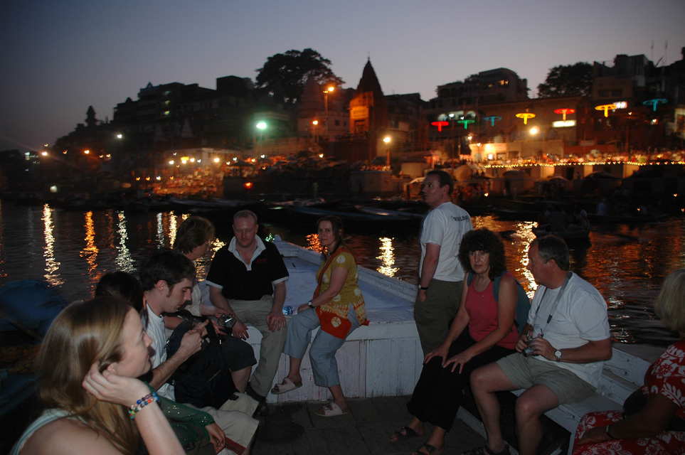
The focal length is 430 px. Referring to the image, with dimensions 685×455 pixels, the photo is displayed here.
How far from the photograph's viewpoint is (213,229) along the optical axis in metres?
4.14

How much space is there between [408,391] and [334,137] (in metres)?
58.7

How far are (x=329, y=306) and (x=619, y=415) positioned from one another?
2.25 metres

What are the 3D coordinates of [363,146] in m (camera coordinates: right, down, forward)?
(2.83, -10.72, 57.56)

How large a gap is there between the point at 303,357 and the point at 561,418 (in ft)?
7.08

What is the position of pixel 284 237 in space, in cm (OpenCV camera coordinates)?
(-373, 66, 2772)

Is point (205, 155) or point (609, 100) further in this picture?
point (205, 155)

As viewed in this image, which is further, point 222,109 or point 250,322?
point 222,109

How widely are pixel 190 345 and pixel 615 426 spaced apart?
2463 millimetres

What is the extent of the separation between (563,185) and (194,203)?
35.3 metres

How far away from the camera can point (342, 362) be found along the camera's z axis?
4082mm

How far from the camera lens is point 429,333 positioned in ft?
12.7

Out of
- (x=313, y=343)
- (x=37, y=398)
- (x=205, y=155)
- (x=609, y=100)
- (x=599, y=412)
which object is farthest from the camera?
(x=205, y=155)

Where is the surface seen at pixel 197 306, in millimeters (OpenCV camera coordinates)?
(-1302, 705, 3891)

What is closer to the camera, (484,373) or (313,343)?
(484,373)

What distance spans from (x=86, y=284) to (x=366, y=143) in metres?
45.0

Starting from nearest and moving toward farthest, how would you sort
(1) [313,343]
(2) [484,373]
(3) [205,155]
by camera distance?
(2) [484,373], (1) [313,343], (3) [205,155]

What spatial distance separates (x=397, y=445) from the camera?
3.42 m

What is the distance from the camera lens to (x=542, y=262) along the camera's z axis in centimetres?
308

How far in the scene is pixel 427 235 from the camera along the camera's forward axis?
13.1ft

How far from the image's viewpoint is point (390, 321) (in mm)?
4086

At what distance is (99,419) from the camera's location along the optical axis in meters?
1.65

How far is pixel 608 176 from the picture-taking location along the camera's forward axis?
38.7 m
